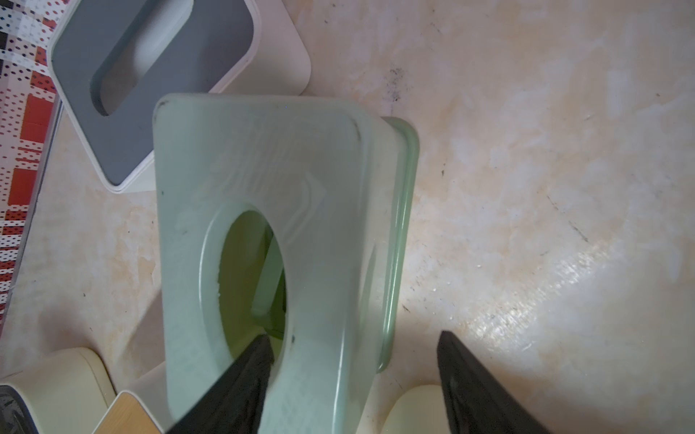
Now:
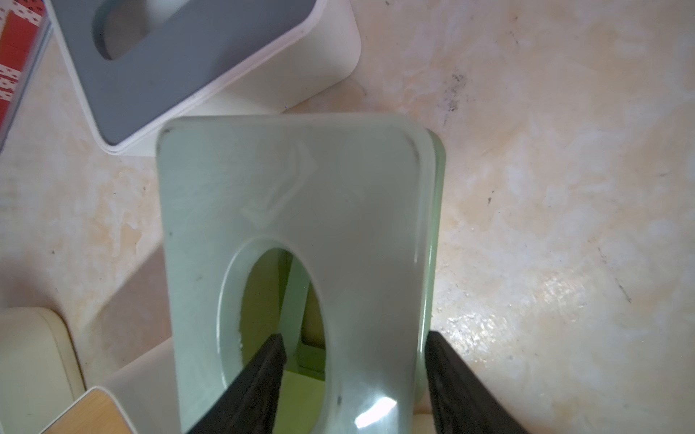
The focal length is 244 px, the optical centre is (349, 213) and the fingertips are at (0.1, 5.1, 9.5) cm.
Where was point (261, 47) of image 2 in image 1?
[221, 77]
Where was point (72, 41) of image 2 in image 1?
[76, 107]
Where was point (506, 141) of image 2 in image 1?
[446, 117]
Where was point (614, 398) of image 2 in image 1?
[595, 337]
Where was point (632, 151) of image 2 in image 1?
[557, 103]
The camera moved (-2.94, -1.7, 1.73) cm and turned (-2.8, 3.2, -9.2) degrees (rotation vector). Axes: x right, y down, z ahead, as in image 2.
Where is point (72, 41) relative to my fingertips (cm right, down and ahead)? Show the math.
Same point in image 1: (76, 107)
Lens distortion: small, but non-square pixels can throw off triangulation
Depth by eye ≈ 16.1 cm
Right of the camera ≈ -18.4 cm
Down from the camera ≈ -10.6 cm
From the fingertips = (right, down, depth) - fingertips = (-18.4, -10.6, 16.1) - (0.1, 5.1, 9.5) = (-18.5, -15.7, 6.6) cm
Would closing now pinch that exact spot? no
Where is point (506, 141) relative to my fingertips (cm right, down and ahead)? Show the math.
Same point in image 1: (446, 117)
Lens distortion: small
Without the rotation = (446, 117) rotated by (2.8, -3.2, 9.2) degrees = (447, 121)
Parallax in x = 447 - 506 = -59 px
Pixels from centre = 447 - 349 = 98 px
Depth = (focal length × move right - pixels from centre × move ahead) / parallax = (244 × (-2.94) - 98 × 1.73) / (-59) = (-717.36 - 169.54) / (-59) = -886.9 / (-59) = 15.0 cm
Right of the camera ≈ 9.7 cm
Down from the camera ≈ -4.1 cm
From the fingertips = (right, down, depth) - fingertips = (9.7, -4.1, 15.0) - (0.1, 5.1, 9.5) = (9.6, -9.2, 5.5) cm
Would closing now pinch that exact spot? no
